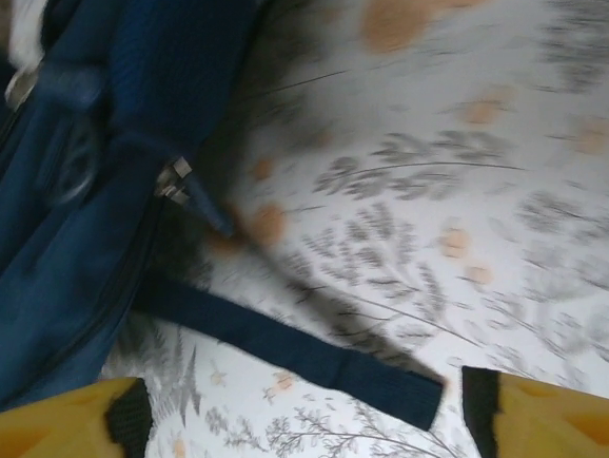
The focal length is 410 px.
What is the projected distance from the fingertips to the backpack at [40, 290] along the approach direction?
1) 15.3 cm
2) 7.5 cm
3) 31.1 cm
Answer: 2
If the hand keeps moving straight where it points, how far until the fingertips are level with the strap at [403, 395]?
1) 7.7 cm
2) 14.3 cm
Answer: 1
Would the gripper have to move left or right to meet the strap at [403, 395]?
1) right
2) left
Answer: 1
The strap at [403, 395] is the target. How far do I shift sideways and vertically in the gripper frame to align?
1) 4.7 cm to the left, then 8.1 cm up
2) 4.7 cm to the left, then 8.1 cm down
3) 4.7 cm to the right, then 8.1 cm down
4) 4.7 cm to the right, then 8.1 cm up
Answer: 3
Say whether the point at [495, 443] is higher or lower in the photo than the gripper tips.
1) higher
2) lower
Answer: 2
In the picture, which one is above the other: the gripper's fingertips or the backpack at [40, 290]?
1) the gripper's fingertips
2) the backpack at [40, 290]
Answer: 2
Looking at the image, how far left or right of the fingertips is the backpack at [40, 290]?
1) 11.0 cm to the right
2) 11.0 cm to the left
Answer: 2
